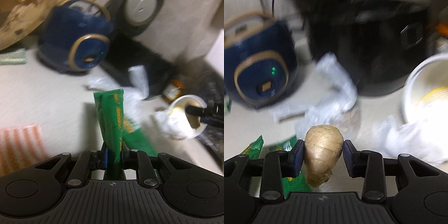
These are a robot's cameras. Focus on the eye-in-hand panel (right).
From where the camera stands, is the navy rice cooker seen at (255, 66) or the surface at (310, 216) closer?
That's the surface at (310, 216).

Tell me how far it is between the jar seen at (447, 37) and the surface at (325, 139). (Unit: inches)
approx 14.4 inches

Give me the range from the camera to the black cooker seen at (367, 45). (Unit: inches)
Around 11.2 inches.

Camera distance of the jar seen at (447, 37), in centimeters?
Approximately 31.0 centimeters.

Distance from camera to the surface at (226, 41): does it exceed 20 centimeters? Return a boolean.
true

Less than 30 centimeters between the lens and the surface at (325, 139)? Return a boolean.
true

